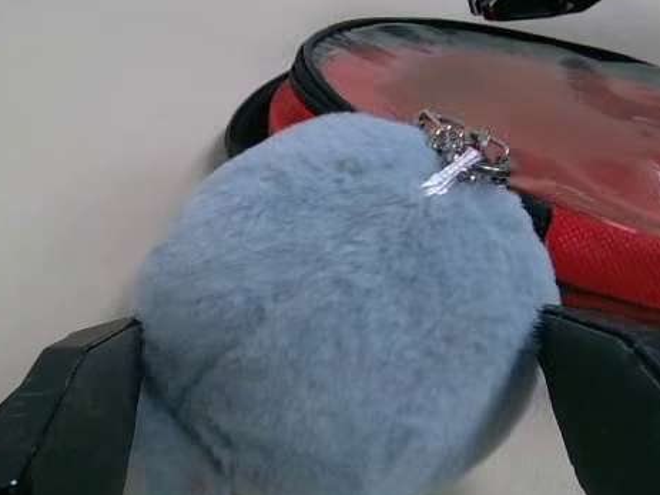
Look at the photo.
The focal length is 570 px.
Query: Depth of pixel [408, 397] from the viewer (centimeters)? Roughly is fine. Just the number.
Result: 9
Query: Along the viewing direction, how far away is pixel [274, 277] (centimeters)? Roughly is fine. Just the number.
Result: 9
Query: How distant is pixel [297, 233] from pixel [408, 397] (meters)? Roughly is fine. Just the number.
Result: 0.03
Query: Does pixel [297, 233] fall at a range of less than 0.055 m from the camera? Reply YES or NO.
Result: NO
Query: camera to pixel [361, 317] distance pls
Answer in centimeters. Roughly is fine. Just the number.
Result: 9
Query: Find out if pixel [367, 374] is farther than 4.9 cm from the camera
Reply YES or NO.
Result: YES
